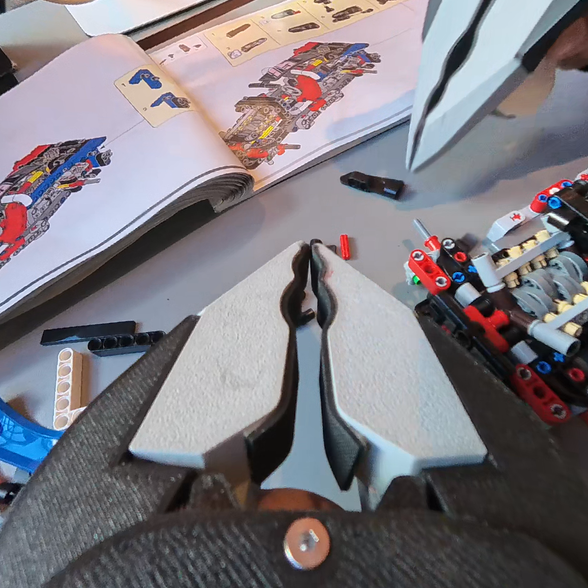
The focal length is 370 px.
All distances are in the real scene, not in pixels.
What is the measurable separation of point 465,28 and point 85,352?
0.245m

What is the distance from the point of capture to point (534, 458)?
0.207 ft

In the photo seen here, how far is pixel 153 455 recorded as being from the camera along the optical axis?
6.7 centimetres

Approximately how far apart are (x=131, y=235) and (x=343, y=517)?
0.192m

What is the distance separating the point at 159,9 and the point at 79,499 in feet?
1.430

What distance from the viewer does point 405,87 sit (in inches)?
10.38

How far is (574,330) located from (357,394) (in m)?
0.112

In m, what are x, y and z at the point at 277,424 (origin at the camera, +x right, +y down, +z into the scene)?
(-0.003, 0.024, 0.072)

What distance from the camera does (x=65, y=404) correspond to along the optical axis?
182 millimetres

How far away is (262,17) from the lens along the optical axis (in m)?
0.328

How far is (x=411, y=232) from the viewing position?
0.689ft

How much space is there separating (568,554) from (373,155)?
0.230m

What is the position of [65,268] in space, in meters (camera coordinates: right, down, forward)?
(-0.113, -0.013, 0.193)

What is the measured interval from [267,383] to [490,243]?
0.172 m

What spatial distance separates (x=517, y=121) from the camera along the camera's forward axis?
9.44 inches

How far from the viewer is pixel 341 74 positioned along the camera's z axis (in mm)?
279

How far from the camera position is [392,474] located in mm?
67

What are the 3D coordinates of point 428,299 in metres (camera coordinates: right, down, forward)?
(0.063, 0.002, 0.171)
